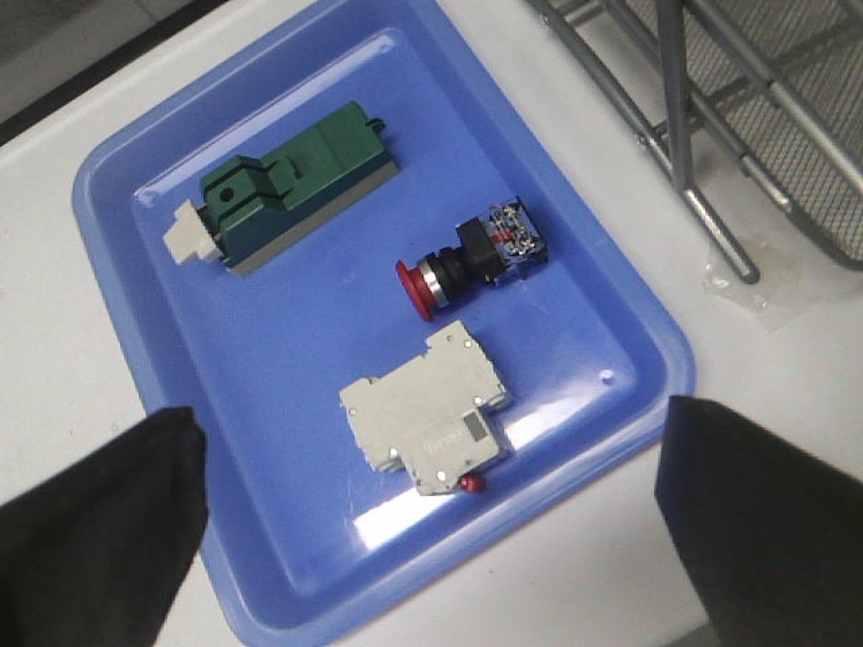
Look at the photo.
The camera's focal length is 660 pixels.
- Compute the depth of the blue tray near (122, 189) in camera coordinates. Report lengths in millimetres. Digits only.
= 423
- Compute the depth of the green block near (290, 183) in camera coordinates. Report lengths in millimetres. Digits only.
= 371
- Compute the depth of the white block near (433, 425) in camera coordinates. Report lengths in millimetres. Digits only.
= 311
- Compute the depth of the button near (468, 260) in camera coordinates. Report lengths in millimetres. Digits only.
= 340
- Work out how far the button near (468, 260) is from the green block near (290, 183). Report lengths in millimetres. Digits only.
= 111
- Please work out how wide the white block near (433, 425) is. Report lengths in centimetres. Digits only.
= 7.4
